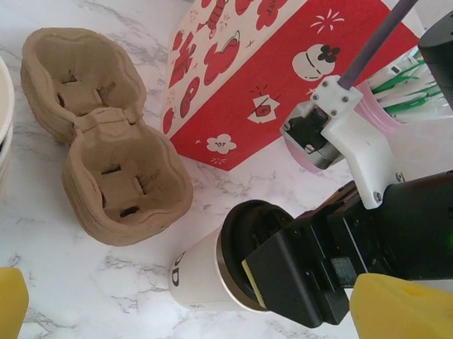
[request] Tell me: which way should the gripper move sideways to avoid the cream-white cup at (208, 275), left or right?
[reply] left
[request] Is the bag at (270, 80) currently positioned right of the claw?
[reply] yep
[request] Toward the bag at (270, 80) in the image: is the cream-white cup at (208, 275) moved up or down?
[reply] up
